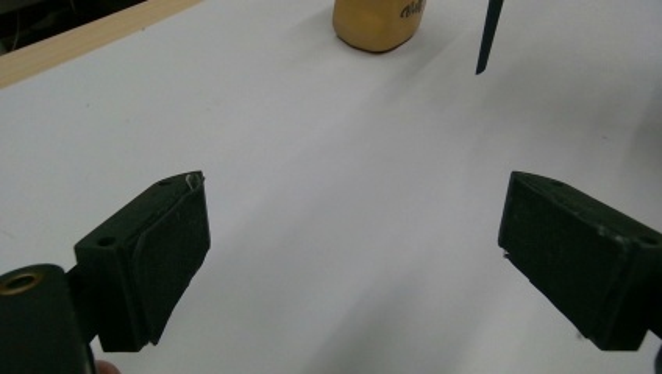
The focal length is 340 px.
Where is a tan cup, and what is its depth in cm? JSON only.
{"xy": [375, 24], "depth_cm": 27.2}
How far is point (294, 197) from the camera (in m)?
0.200
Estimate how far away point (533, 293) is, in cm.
16.5
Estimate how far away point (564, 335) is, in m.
0.153
